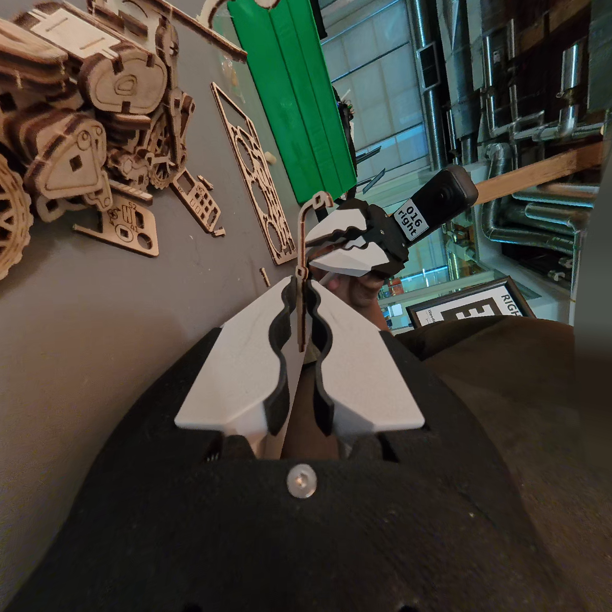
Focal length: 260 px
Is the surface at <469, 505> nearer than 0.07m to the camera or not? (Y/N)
Y.

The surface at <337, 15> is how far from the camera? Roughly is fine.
Estimated at 4.65m.

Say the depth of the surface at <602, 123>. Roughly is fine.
I'd say 2.00m.

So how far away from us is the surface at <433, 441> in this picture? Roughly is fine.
Around 0.06m.

